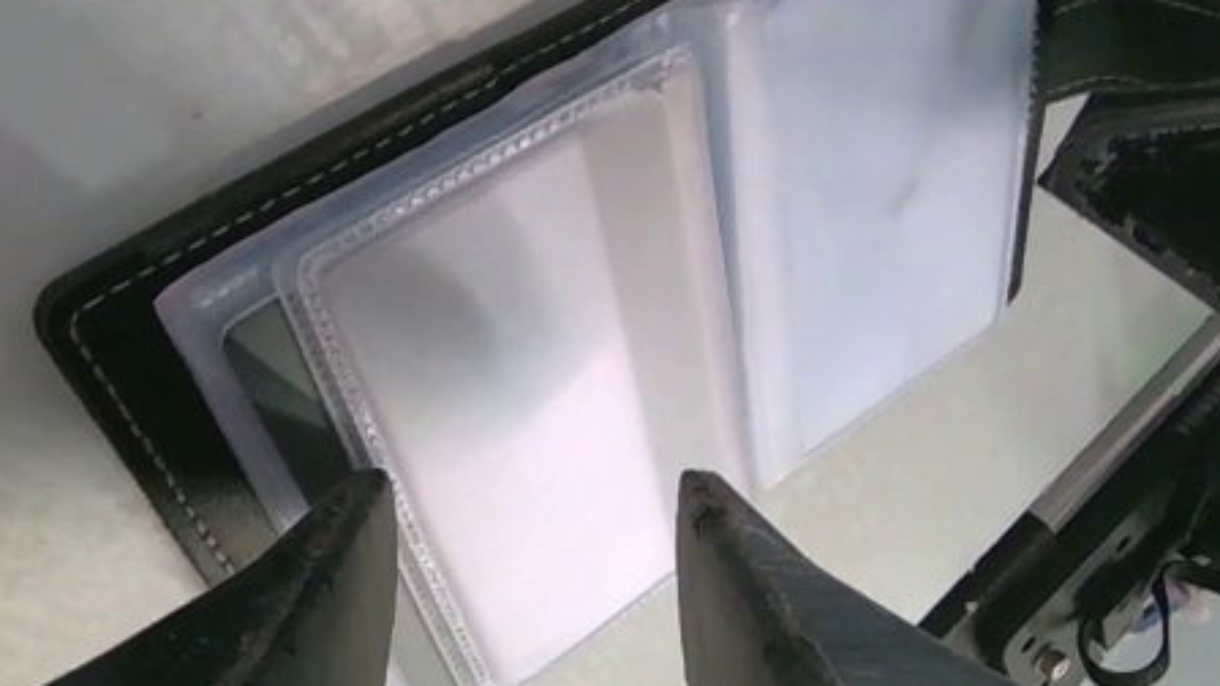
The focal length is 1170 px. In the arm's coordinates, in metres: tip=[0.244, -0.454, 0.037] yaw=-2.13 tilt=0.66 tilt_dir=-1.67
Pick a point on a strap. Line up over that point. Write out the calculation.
Strap: at (1145, 36)
Spot straight below the gripper: (473, 438)
Error right in the picture ≈ 0.133 m
Error up in the picture ≈ 0.031 m
Picture right, in the arm's axes = (cos(yaw), sin(yaw)) = (cos(-2.13), sin(-2.13)) = (-0.531, -0.848)
Picture up, in the arm's axes = (-sin(yaw), cos(yaw)) = (0.848, -0.531)
Move = error right × picture right + error up × picture up = 0.133 × (-0.531, -0.848) + 0.031 × (0.848, -0.531) = (-0.044, -0.129) m
Target = tip + move = (0.244, -0.454) + (-0.044, -0.129) = (0.200, -0.583) m
Length of the move = √((-0.044)² + (-0.129)²) = 0.136 m
Lined up before moving (within 0.02 m)? 0.136 ≥ 0.02, so no
